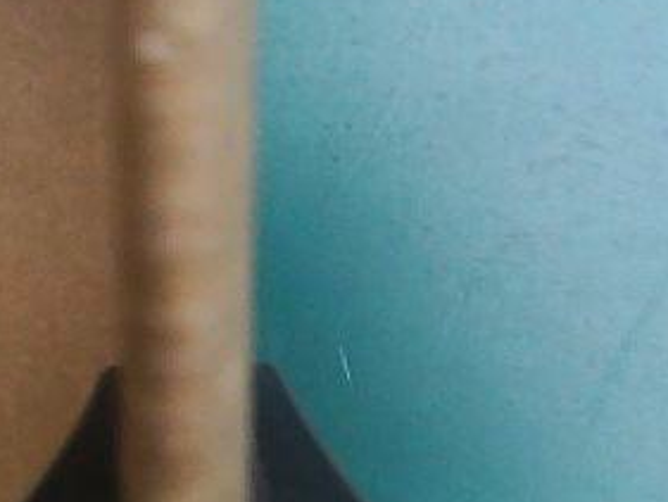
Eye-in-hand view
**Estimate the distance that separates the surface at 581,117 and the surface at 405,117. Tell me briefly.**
The Euclidean distance from the surface at 581,117 to the surface at 405,117 measures 2in.

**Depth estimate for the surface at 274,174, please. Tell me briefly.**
The camera is separated from the surface at 274,174 by 13in.

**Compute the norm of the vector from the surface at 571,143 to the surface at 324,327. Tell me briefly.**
As the crow flies, the surface at 571,143 to the surface at 324,327 is 3in.

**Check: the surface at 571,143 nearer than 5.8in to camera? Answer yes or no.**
No.

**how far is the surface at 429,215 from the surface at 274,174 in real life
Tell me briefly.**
The actual distance between the surface at 274,174 and the surface at 429,215 is close to 2in.

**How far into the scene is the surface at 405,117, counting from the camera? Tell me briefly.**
From the lens, the surface at 405,117 is about 13in away.

